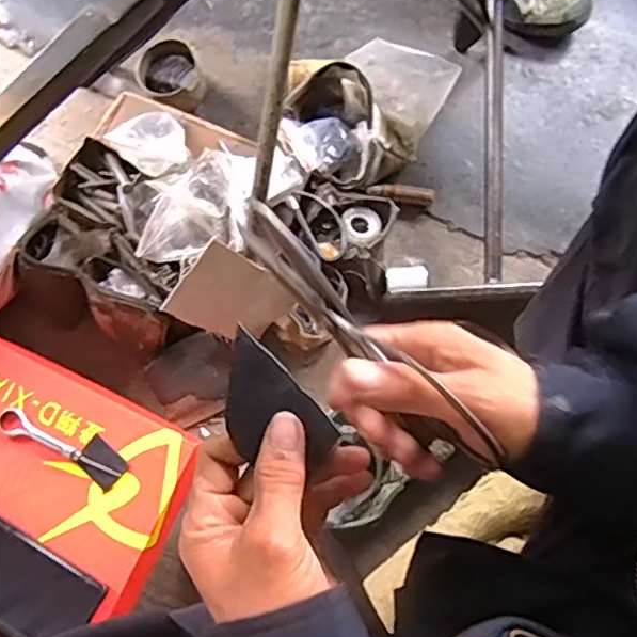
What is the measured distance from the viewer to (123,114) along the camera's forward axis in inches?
29.59

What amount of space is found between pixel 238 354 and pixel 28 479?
1.227ft

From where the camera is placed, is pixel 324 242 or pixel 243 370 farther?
pixel 324 242

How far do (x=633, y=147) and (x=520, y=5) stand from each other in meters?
0.519

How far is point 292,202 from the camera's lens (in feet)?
2.387

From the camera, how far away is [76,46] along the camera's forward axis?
35.4cm

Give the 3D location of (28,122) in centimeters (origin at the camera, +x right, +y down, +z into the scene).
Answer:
(-16.2, -11.0, 35.4)

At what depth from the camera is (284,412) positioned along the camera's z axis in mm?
328

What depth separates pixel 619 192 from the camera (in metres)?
0.417

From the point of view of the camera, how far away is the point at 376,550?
2.351 ft

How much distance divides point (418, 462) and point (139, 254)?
0.399 meters

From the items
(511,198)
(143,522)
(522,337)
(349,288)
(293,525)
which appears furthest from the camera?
(511,198)

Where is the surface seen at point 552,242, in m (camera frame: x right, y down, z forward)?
(0.288, -0.094, 0.811)

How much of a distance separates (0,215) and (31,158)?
89mm

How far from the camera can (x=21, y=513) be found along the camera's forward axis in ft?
1.917

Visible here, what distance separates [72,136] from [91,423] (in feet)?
1.329

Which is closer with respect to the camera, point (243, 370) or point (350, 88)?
point (243, 370)

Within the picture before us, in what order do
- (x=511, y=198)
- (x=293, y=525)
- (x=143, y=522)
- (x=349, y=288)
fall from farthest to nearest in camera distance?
(x=511, y=198) → (x=349, y=288) → (x=143, y=522) → (x=293, y=525)

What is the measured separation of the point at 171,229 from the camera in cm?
66.0

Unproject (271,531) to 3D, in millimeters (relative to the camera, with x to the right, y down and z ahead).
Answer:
(-21, 95, 292)

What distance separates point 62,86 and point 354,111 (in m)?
0.452

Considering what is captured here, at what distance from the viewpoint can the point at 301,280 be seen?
0.341 metres

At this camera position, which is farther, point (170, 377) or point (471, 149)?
point (471, 149)
